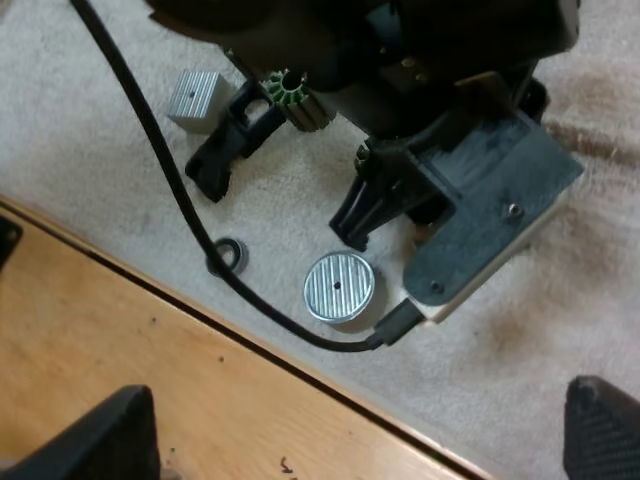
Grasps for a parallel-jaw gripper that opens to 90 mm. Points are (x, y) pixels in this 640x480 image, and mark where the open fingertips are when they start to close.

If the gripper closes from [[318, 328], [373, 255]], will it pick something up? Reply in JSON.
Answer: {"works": true}

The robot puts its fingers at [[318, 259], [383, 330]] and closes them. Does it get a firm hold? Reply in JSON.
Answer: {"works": true}

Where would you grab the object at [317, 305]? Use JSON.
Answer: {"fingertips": [[318, 337], [379, 251]]}

